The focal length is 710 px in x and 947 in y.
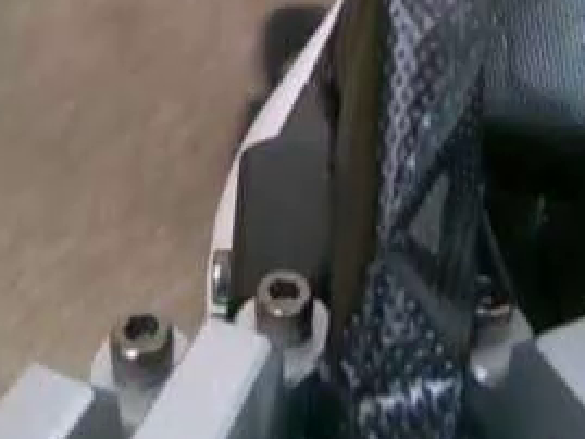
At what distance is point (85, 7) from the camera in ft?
1.152

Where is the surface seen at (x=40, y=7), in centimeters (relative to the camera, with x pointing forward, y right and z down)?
(33.7, -12.4, -7.8)

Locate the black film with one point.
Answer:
[425,229]

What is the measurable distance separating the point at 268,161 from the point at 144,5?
272 mm

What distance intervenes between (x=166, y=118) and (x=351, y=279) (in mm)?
298

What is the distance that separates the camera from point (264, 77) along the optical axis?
16.17 inches

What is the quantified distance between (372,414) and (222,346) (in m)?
0.019

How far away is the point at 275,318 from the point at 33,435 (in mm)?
32

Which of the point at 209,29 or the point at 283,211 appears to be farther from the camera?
the point at 209,29

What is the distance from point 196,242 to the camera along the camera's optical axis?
37.7cm

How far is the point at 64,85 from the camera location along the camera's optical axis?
13.45 inches

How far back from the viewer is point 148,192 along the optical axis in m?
0.363

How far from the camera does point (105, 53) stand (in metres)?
0.355

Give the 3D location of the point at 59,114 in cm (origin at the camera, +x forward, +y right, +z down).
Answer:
(33.9, -11.4, -3.9)

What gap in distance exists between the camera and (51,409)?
79mm

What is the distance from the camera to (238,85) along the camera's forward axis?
400 millimetres

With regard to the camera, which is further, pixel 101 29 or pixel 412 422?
pixel 101 29

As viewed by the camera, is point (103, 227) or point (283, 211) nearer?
point (283, 211)
